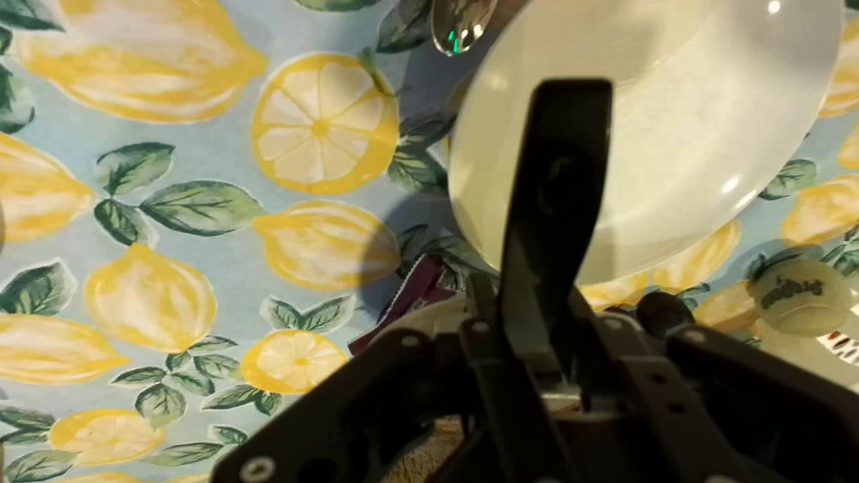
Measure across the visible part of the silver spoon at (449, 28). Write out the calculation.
Physical size ≈ 2.4 cm
Endpoints: (431, 28), (485, 28)
Apparent size = 485 - 431 = 54 px
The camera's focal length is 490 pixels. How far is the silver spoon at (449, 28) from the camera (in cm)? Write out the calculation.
Distance = focal length × physical size / apparent size = 490 × 2.4 / 54 = 21.8 cm
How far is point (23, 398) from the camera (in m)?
0.321
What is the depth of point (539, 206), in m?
0.109
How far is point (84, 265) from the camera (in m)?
0.268
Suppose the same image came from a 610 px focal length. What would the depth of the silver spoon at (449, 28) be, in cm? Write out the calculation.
Distance = focal length × physical size / apparent size = 610 × 2.4 / 54 = 27.1 cm
